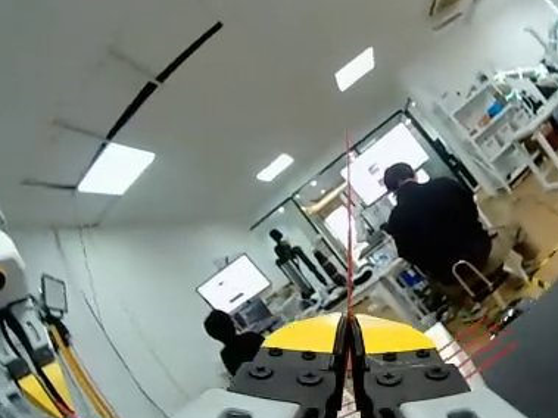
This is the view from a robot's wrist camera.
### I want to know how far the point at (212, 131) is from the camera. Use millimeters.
About 3024 millimeters from the camera.

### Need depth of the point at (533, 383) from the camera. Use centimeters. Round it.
Its depth is about 26 centimeters.

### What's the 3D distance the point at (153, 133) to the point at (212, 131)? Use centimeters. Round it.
I get 72 centimeters.

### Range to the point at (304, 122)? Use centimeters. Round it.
About 418 centimeters from the camera.

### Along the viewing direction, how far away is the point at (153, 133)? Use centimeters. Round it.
I'd estimate 245 centimeters.

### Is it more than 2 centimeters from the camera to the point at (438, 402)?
Yes

